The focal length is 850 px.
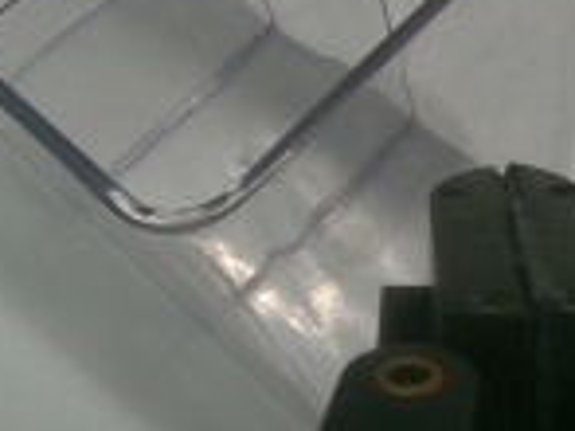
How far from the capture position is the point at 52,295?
175 millimetres

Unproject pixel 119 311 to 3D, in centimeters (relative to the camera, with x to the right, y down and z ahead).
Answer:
(-3.1, 1.8, 16.9)

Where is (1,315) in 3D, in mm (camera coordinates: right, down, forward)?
(-54, 19, 176)

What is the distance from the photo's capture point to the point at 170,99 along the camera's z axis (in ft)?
0.627

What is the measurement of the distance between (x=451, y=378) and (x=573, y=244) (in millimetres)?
25

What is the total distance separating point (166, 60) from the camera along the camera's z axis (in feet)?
0.647

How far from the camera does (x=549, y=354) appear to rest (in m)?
0.076

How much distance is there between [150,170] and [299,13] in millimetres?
50

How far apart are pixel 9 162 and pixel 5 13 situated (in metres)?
0.044

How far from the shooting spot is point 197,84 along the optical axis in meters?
0.191

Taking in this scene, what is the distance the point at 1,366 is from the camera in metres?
0.170

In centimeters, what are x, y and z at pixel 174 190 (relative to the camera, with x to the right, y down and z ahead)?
(-2.2, -0.5, 17.9)

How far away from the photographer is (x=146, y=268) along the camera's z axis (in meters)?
0.171

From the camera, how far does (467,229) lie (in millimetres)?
94

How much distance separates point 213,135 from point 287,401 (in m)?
0.062

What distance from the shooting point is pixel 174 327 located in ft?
0.538
